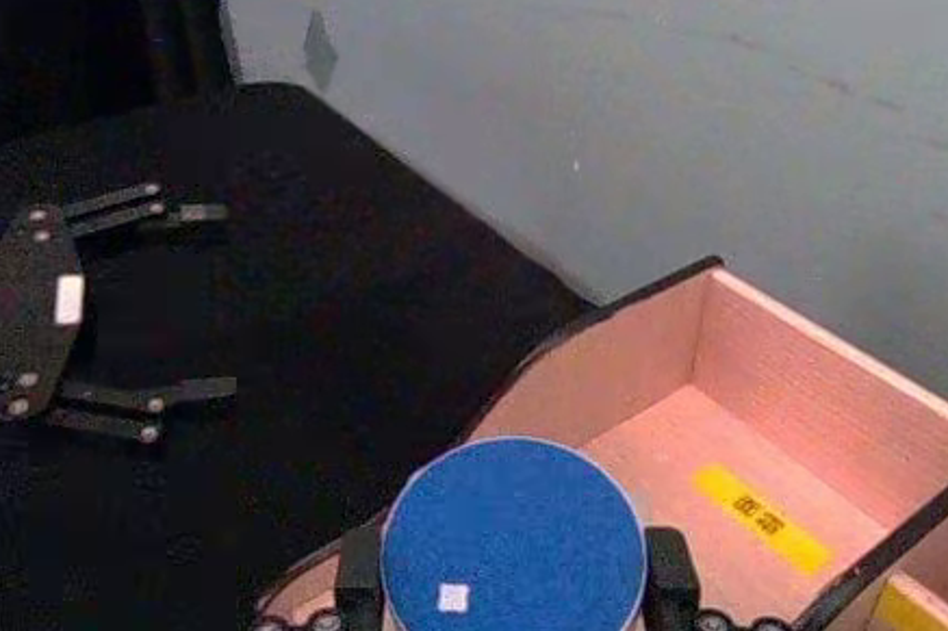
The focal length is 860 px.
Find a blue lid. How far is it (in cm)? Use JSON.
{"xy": [515, 560], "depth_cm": 14.9}
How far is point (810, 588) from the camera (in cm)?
25.8
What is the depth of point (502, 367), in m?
0.470
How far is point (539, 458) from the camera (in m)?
0.160
